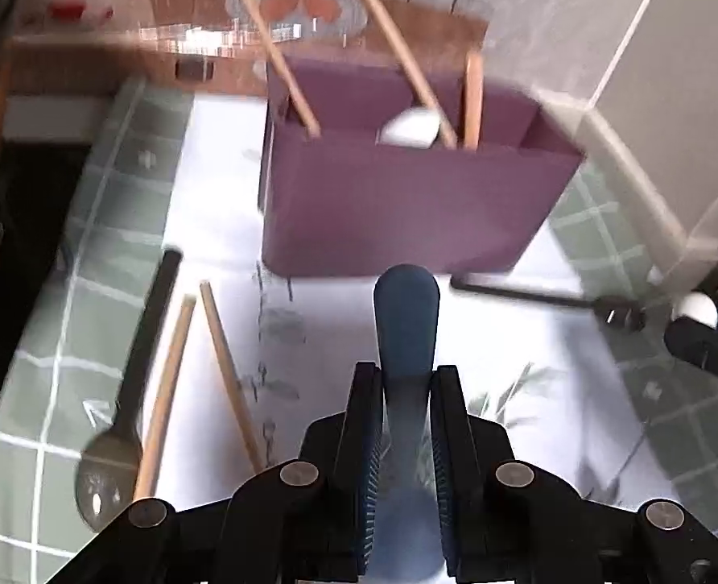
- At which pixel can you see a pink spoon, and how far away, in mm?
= not in view
- Which is closer: the black-handled spoon near column 134, row 370, the spot at column 61, row 140?
= black-handled spoon near column 134, row 370
- Point to the purple divided utensil box, then give the depth in mm.
= column 409, row 192, 260 mm
- Which is the closer of the two, the spot at column 285, row 515 or the spot at column 13, row 341?
= spot at column 285, row 515
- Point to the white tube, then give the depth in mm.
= not in view
